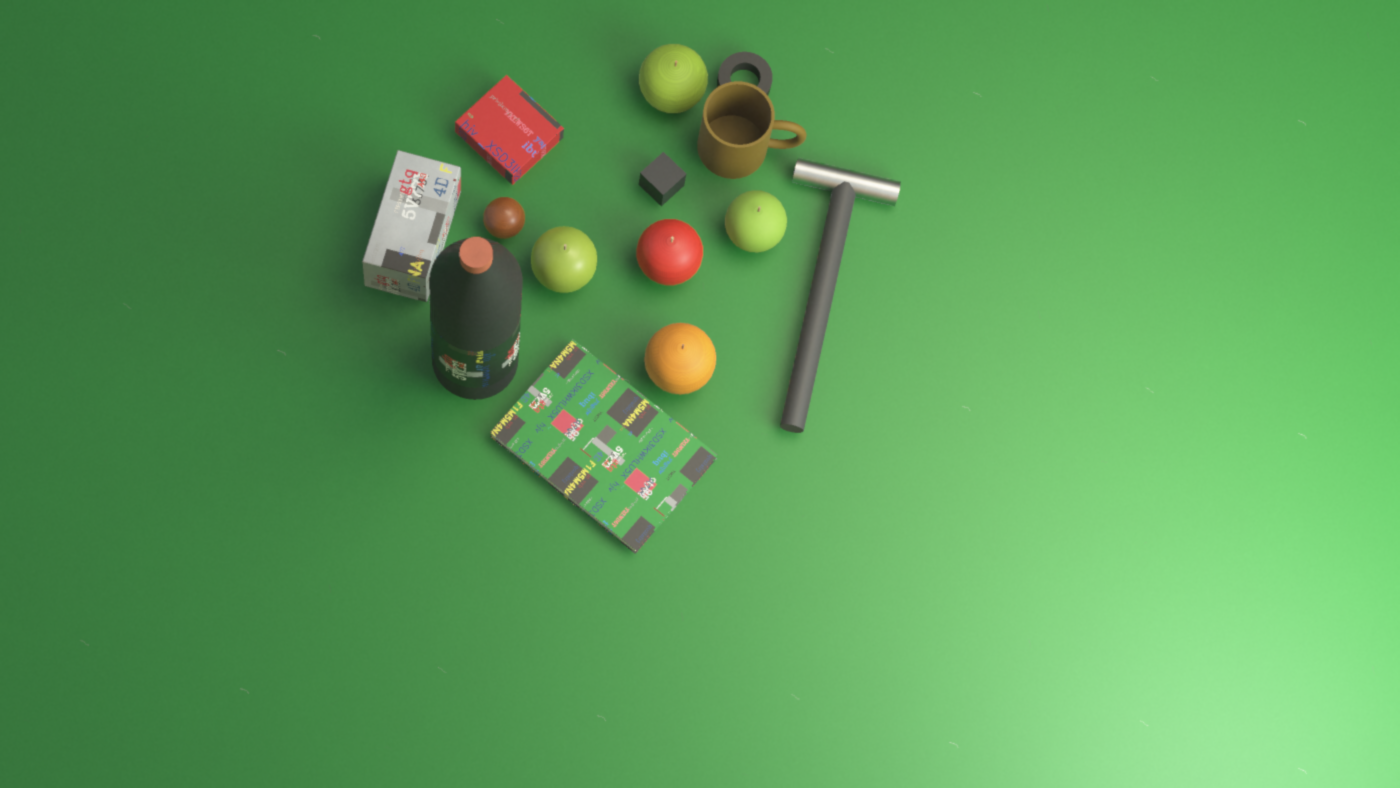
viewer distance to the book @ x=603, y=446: 10 feet
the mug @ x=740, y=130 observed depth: 10 feet
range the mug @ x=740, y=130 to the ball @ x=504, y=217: 1 foot
